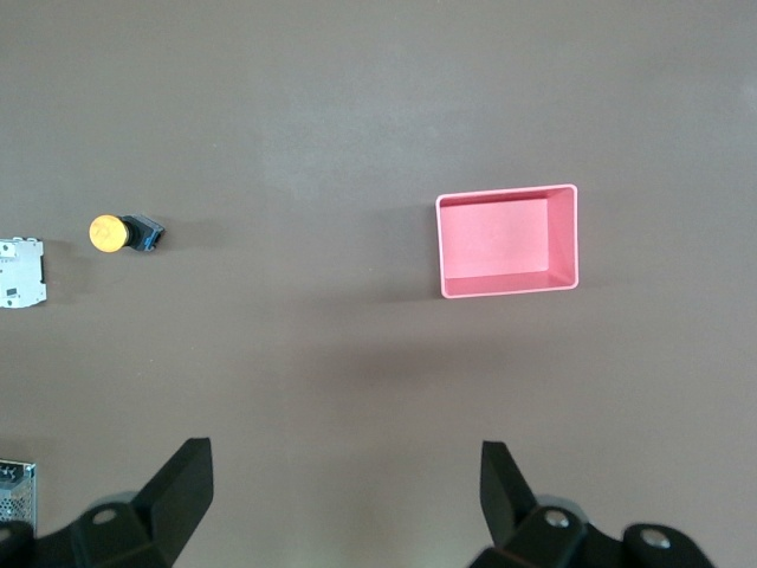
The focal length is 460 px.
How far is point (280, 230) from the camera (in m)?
0.545
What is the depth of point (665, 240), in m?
0.533
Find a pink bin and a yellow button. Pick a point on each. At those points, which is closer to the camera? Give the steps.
Pink bin: at (509, 241), depth: about 53.8 cm
Yellow button: at (109, 233), depth: about 46.8 cm
Compare the depths: 46.8 < 53.8
Closer: yellow button
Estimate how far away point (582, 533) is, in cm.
10.0
